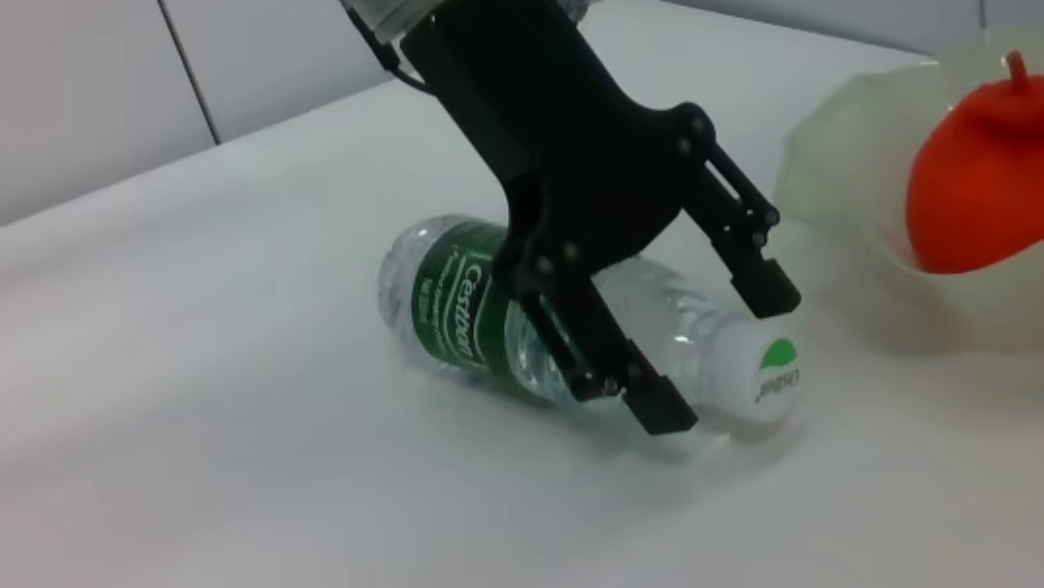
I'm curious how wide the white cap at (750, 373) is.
3.1 centimeters
